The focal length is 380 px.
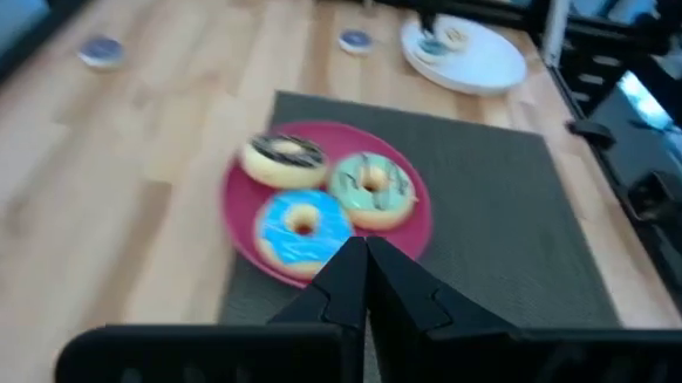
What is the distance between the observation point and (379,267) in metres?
0.084

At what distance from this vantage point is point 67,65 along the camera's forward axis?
44.5cm

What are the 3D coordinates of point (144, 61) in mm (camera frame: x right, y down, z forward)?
(-250, -166, 474)

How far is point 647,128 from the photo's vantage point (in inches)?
95.92

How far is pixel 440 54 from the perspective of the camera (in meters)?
0.576

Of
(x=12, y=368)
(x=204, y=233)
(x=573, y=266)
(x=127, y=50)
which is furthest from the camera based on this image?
(x=127, y=50)

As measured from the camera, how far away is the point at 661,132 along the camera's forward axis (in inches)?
95.22

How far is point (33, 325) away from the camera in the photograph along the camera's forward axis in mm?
267

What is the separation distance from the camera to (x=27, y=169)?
34.5 centimetres

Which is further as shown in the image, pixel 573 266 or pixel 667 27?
pixel 667 27

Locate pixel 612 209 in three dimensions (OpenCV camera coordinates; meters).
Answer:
(0.319, 0.021, 0.450)

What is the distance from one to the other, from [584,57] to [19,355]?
949mm

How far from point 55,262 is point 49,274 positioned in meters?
0.010

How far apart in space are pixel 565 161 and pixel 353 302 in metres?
0.515

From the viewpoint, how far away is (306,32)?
58.6cm

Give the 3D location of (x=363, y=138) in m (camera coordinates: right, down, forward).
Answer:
(0.025, -0.058, 0.418)

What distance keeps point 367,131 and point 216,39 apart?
26.4cm

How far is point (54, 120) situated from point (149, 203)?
0.514ft

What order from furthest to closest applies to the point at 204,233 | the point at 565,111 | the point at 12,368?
the point at 565,111 > the point at 204,233 > the point at 12,368

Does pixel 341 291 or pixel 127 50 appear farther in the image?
pixel 127 50

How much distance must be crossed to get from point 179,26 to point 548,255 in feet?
1.832

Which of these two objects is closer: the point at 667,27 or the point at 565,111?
the point at 565,111

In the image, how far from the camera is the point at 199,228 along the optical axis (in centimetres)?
33.8
